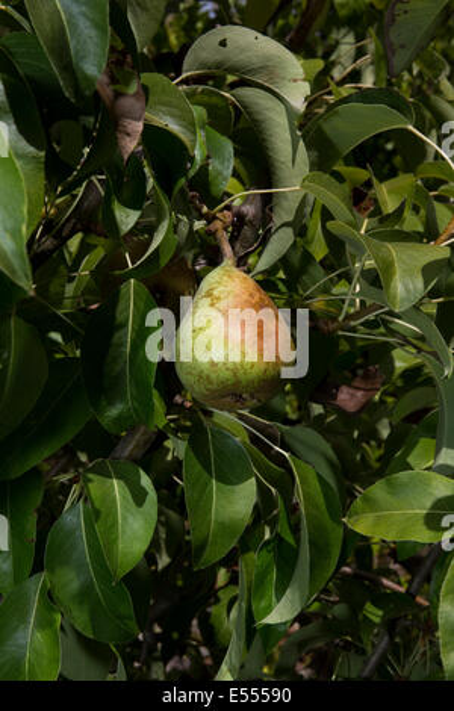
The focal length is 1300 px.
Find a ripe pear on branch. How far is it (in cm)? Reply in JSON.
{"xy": [232, 339], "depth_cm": 61.1}
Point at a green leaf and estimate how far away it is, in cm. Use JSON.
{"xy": [279, 165], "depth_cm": 65.3}
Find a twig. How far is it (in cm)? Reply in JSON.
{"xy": [398, 622], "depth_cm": 89.2}
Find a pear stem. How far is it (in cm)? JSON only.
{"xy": [223, 235], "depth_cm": 65.6}
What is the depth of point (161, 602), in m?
0.91
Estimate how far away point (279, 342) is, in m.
0.63
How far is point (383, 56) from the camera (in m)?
0.74
